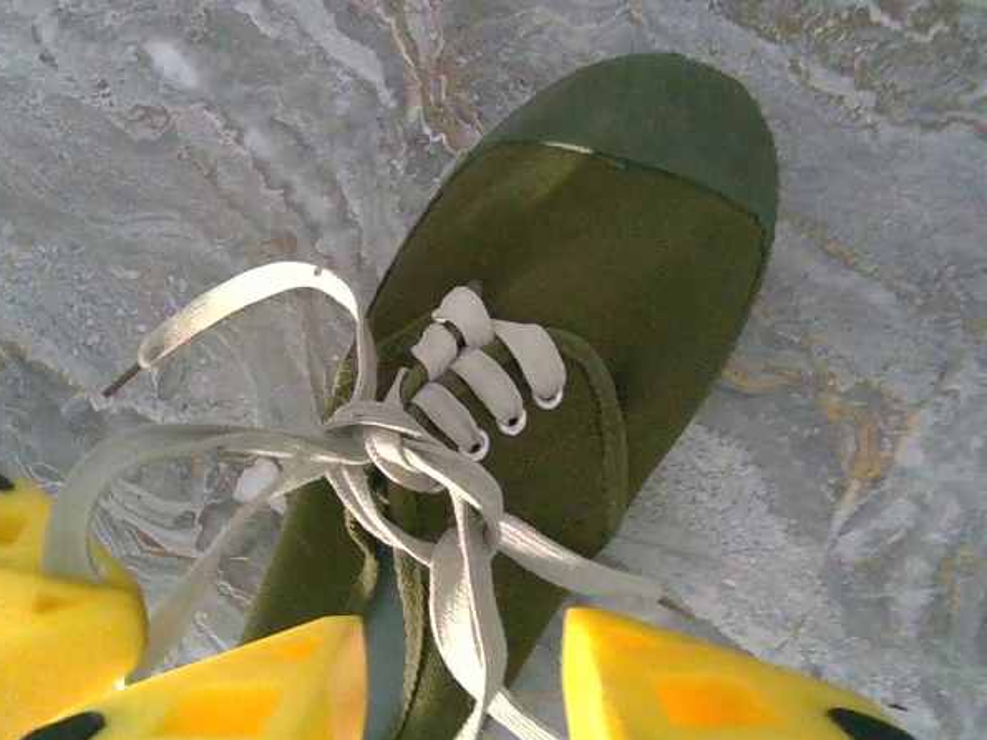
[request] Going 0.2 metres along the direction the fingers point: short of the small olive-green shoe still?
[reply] No.
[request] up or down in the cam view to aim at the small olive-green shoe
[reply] Up.
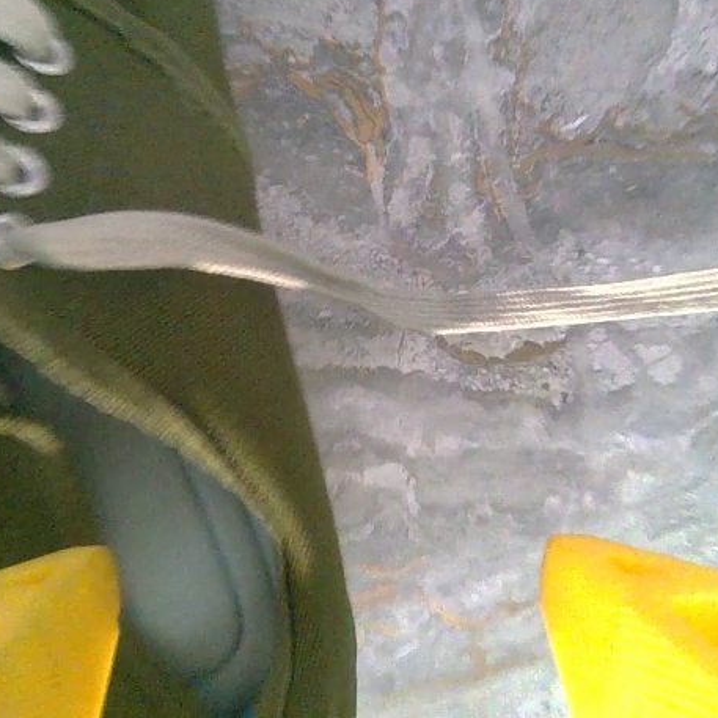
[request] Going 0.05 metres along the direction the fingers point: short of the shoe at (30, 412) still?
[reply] No.
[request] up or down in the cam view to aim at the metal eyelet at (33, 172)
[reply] Up.
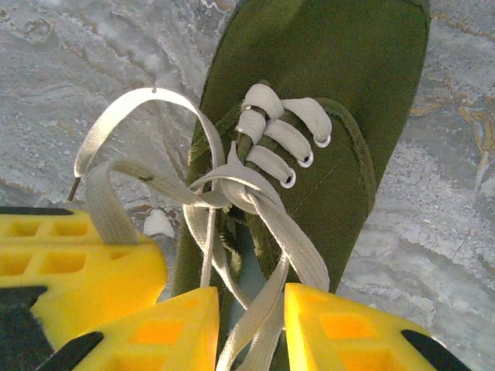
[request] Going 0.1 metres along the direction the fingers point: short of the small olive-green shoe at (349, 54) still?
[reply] No.
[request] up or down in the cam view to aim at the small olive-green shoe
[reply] Up.
